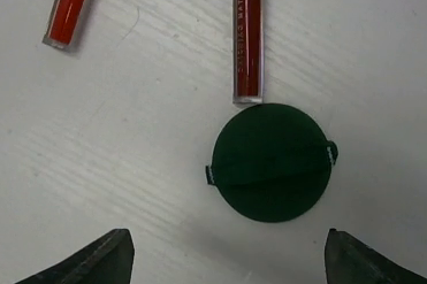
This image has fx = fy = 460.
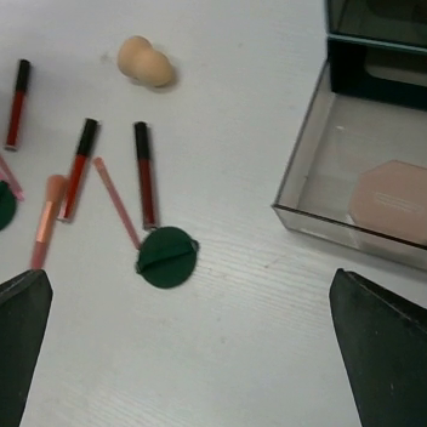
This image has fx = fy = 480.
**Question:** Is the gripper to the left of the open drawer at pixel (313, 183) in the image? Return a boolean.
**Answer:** true

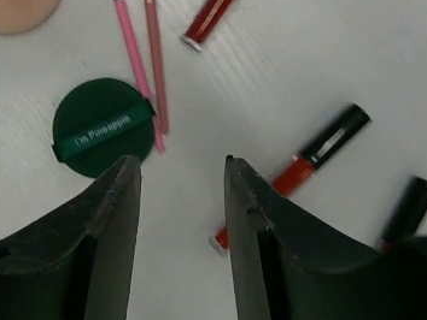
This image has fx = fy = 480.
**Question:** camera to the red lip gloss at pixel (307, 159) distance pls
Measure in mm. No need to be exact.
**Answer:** 240 mm

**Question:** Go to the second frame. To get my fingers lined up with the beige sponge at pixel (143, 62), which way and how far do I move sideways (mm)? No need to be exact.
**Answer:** 42 mm to the left

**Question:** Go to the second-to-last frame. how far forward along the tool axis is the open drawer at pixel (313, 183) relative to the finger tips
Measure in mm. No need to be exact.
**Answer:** 193 mm

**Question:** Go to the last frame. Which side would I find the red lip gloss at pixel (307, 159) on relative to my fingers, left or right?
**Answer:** right

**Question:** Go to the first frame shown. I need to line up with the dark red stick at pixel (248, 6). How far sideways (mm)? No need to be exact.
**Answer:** 8 mm to the right

